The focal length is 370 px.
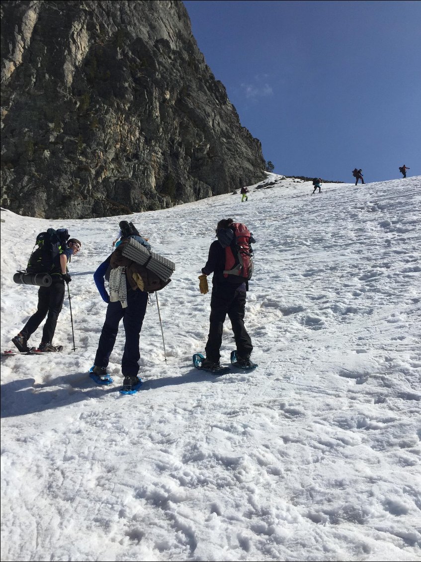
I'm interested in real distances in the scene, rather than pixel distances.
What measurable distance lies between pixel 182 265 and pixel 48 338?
22.4 feet

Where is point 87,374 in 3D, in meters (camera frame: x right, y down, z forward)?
(-1.57, 1.19, 4.74)

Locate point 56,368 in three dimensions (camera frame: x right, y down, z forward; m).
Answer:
(-1.97, 1.12, 4.76)

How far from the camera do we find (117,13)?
49.3m

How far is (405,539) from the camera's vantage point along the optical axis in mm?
2502

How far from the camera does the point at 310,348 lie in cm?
576

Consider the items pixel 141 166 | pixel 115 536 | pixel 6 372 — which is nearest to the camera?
pixel 6 372

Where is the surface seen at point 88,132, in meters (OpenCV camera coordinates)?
(-12.54, -15.28, 38.22)

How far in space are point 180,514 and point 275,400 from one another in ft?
6.25

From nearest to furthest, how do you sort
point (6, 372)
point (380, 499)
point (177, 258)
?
point (6, 372), point (380, 499), point (177, 258)

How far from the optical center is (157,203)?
41.6 metres

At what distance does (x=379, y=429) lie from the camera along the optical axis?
11.8ft

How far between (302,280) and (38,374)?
6.94 m

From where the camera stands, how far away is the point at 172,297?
8.98 meters

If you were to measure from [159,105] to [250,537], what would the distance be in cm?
5098

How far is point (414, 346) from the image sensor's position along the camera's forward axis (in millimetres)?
5230

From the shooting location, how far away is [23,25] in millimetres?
32500

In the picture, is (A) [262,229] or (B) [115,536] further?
(A) [262,229]

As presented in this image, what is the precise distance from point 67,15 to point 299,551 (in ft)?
173

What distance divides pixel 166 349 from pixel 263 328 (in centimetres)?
193

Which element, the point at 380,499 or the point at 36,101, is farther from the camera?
the point at 36,101

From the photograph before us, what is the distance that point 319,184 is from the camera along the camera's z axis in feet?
102

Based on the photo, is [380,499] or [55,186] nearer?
[380,499]
